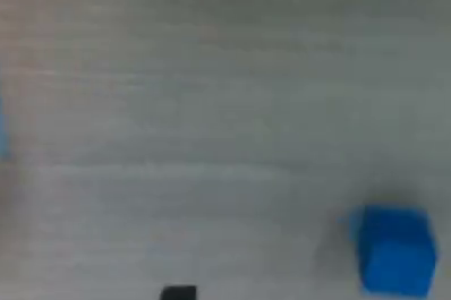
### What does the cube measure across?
About 0.033 metres.

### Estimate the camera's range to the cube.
About 0.266 metres.

